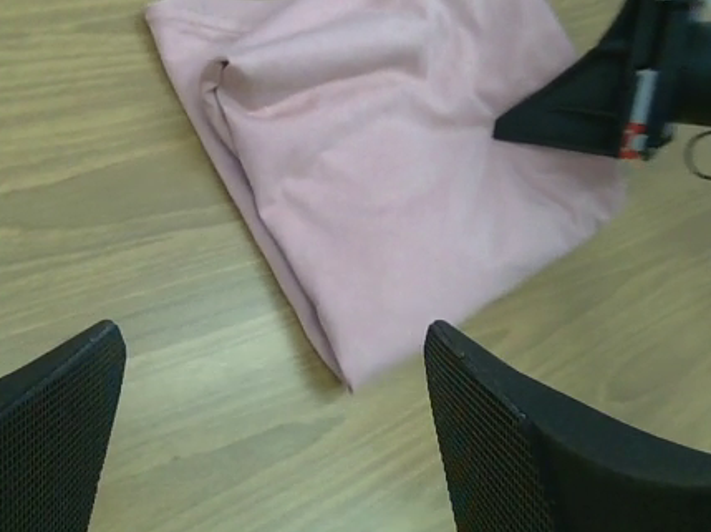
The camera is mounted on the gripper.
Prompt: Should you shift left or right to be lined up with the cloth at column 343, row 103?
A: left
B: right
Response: B

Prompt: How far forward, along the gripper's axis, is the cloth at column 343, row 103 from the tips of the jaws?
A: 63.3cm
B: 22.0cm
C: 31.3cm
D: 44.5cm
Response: B

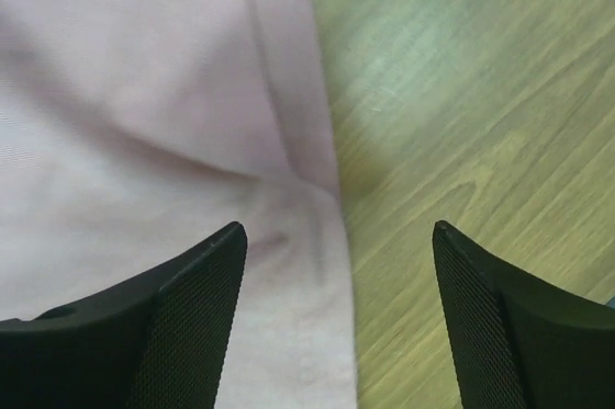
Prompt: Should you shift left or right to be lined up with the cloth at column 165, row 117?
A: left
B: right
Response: A

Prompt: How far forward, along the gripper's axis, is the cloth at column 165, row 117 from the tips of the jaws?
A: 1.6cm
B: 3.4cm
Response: B

